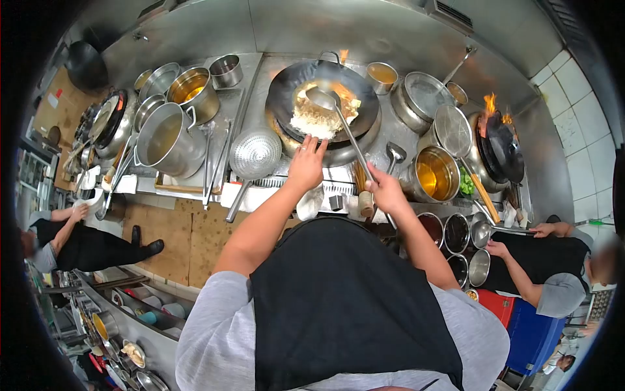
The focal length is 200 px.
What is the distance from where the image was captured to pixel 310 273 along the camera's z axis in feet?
0.86

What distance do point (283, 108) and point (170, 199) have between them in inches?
55.29

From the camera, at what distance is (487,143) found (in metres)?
0.86

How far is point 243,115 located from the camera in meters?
0.88

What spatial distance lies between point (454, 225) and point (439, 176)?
0.817ft

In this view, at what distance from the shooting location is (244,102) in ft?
2.83

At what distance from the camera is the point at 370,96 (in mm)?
762

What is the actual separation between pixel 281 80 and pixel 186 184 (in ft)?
2.04

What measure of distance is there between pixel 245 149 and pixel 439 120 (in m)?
0.88

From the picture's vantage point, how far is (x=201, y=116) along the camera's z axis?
2.495 ft

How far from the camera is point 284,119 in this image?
732 millimetres

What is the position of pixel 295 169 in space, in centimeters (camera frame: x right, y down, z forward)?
(-7.6, -6.7, 55.9)

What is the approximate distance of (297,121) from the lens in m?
0.74

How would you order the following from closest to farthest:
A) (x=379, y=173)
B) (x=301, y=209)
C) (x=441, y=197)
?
(x=379, y=173), (x=301, y=209), (x=441, y=197)

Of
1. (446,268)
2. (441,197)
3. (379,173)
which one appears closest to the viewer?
(446,268)

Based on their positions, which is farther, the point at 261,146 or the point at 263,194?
the point at 261,146

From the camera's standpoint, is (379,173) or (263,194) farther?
(263,194)

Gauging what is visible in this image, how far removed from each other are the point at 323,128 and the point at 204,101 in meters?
0.54

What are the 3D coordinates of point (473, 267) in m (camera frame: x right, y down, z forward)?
(0.795, 0.389, 0.782)

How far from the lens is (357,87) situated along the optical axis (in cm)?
80.1

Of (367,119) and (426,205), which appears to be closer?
(367,119)

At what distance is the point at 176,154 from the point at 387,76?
1058mm

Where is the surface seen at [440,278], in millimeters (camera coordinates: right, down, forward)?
(278, 202, 382)
